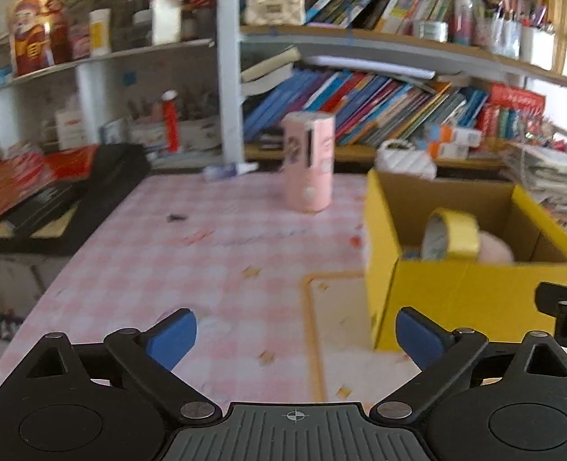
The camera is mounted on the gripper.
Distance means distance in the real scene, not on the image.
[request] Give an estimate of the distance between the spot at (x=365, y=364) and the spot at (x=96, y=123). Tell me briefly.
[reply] It's about 88.6 centimeters.
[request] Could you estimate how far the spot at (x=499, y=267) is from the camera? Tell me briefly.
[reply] The spot at (x=499, y=267) sits about 24.7 centimeters away.
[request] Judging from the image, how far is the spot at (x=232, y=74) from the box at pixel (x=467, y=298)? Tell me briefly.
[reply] Best guess: 60.3 centimeters.
